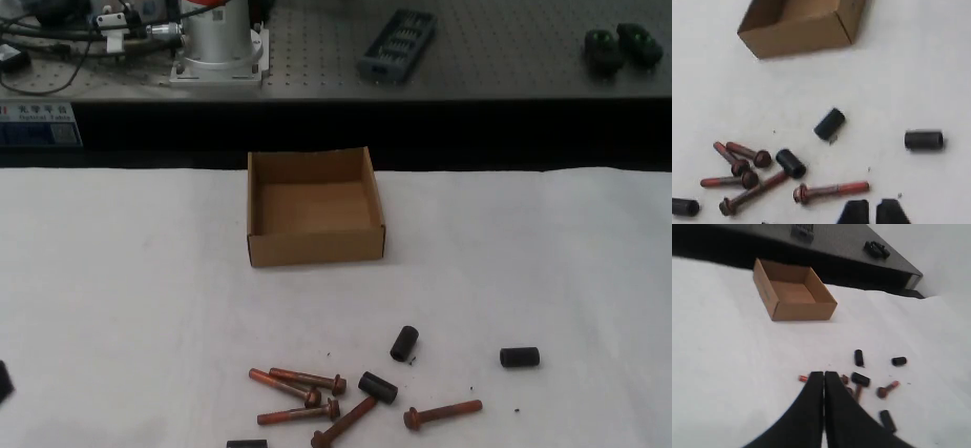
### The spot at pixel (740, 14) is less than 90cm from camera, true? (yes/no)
yes

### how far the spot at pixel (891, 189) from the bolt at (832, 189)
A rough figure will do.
6cm

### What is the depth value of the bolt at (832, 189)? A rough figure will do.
40cm

